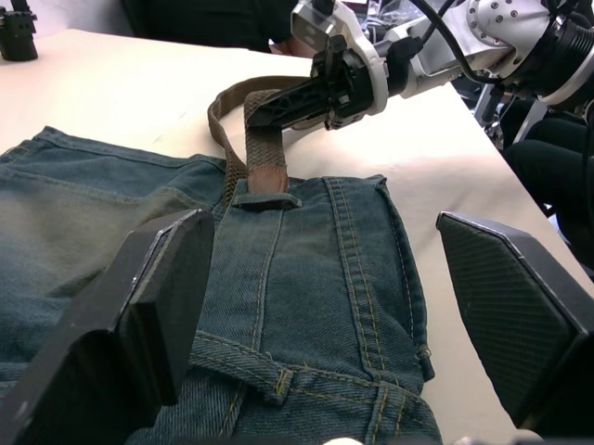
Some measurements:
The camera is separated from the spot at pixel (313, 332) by 17.5 centimetres.
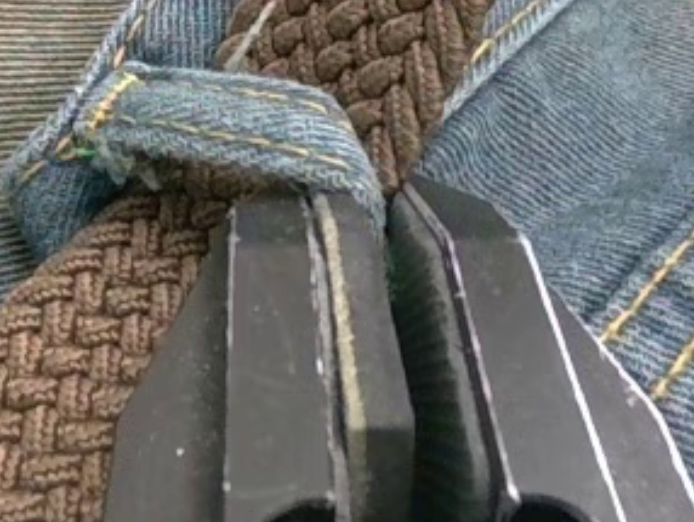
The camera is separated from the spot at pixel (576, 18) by 11.6 centimetres.
